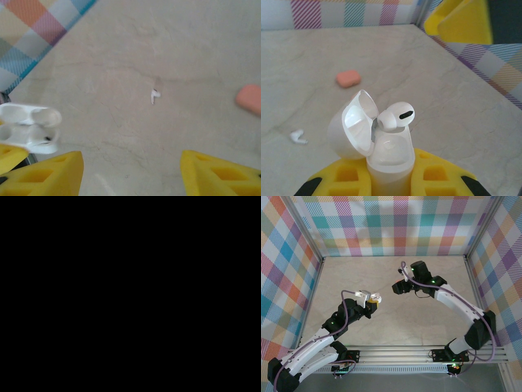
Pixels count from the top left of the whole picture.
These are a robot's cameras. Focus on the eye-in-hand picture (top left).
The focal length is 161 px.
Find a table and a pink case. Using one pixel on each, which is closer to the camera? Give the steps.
Table: at (122, 53), depth ≈ 45.2 cm
Pink case: at (249, 99), depth ≈ 27.8 cm
Compare the depths: 27.8 < 45.2
Answer: pink case
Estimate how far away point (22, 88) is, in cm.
56.6
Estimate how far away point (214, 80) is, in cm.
33.0
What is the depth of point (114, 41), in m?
0.480
